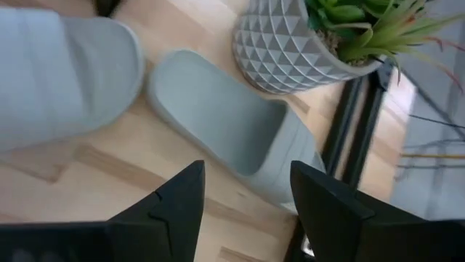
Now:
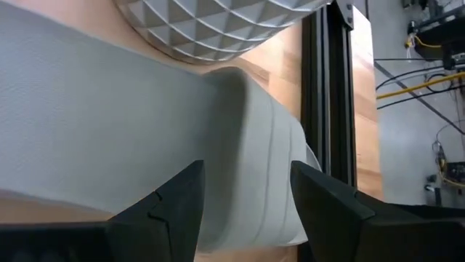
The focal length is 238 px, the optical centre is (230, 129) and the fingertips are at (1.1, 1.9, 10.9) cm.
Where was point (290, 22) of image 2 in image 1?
[325, 81]
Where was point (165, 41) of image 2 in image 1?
[253, 78]
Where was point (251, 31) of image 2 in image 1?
[303, 79]
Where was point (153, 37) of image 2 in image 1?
[248, 75]
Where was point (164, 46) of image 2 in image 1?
[252, 80]
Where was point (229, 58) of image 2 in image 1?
[285, 93]
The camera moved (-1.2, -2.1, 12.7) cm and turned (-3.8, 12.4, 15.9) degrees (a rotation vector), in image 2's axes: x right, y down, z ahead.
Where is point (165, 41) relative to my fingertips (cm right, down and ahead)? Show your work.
Match in image 1: (253, 78)
Lens distortion: small
Corrected for the turn = (253, 78) rotated by (3.8, -12.4, -15.9) degrees = (184, 64)
Shift in y = 64 − 41 = 23 px
Pixels from centre = 64 − 129 = -65 px
Depth = (focal length × move down − pixels from centre × move ahead) ÷ shift = (238 × (-2.1) − (-65) × 12.7) ÷ 23 = (-499.8 − (-825.5)) ÷ 23 = 325.7 ÷ 23 = 14.2 cm
Right of the camera = (x − centre x) × depth ÷ focal length = (165 − 230) × 14.2 ÷ 238 = -3.9 cm
Down from the camera = (y − centre y) × depth ÷ focal length = (41 − 129) × 14.2 ÷ 238 = -5.3 cm
Offset = (right, down, depth) − fingertips = (-3.9, -5.3, 14.2) − (1.1, 1.9, 10.9) = (-5.0, -7.2, 3.3) cm
Between the fingers? no
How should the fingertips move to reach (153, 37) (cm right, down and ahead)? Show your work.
Match in image 1: (248, 75)
Lens distortion: small
Corrected for the turn = (248, 75) rotated by (3.8, -12.4, -15.9) degrees = (178, 62)
Shift in x = 178 − 153 = 25 px
Pixels from centre = 178 − 230 = -52 px
Depth = (focal length × move right − pixels from centre × move ahead) ÷ shift = (238 × (-1.2) − (-52) × 12.7) ÷ 25 = (-285.6 − (-660.4)) ÷ 25 = 374.8 ÷ 25 = 15.0 cm
Right of the camera = (x − centre x) × depth ÷ focal length = (153 − 230) × 15.0 ÷ 238 = -4.9 cm
Down from the camera = (y − centre y) × depth ÷ focal length = (37 − 129) × 15.0 ÷ 238 = -5.8 cm
Offset = (right, down, depth) − fingertips = (-4.9, -5.8, 15.0) − (1.1, 1.9, 10.9) = (-6.0, -7.7, 4.1) cm
Between the fingers? no
